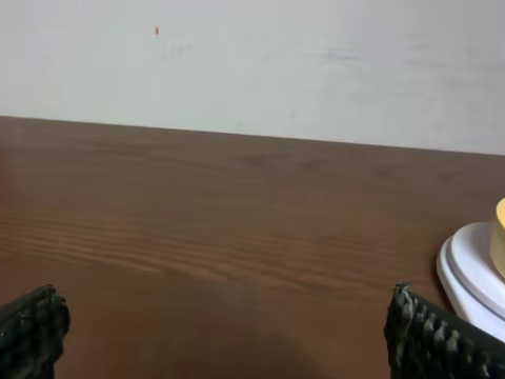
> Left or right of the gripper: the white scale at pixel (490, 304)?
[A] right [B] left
A
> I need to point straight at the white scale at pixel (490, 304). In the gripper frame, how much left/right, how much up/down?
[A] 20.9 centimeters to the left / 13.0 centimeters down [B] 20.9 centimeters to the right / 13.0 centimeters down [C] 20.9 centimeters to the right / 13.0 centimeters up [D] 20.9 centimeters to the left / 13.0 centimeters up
B
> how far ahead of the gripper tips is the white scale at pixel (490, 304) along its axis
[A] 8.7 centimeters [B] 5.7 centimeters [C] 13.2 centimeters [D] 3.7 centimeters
C
